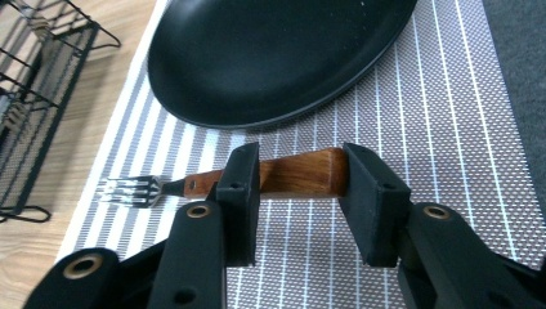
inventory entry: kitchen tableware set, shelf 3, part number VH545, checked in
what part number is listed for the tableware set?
part number VH545

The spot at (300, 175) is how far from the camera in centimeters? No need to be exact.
10 cm.

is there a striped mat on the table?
yes, there's a grey and white striped mat on it.

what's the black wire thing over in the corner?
it looks like a black wire basket or rack.

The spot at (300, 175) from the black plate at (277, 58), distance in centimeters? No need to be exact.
13 cm.

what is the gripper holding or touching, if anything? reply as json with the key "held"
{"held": "fork with a wooden handle"}

